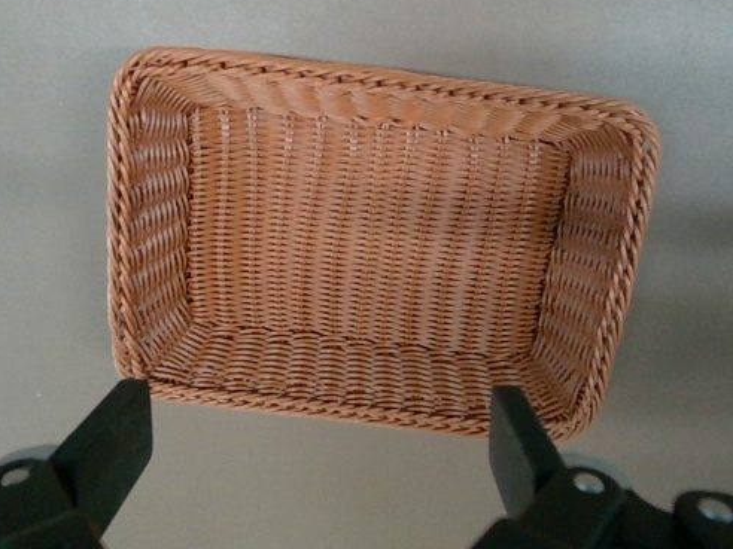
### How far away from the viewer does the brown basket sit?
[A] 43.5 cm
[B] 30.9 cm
A

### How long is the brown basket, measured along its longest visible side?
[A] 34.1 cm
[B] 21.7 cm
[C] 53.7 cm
A

